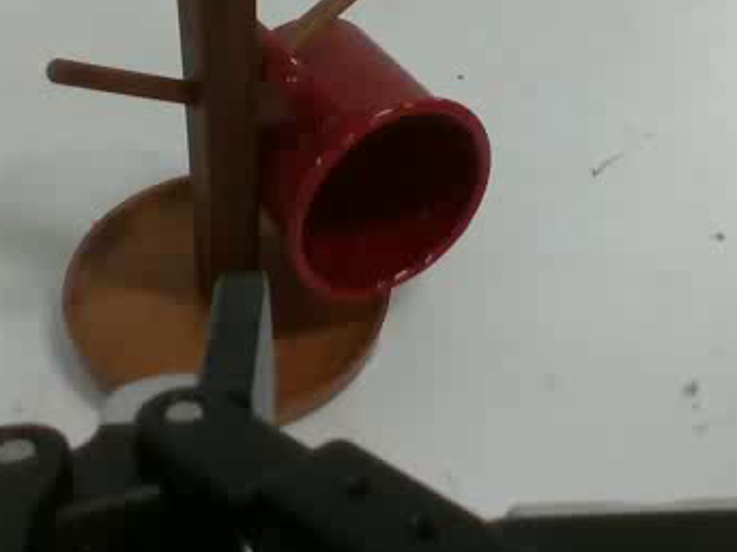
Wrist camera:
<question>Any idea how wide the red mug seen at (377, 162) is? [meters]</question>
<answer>0.097 m</answer>
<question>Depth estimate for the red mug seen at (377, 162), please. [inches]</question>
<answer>23.7 in</answer>
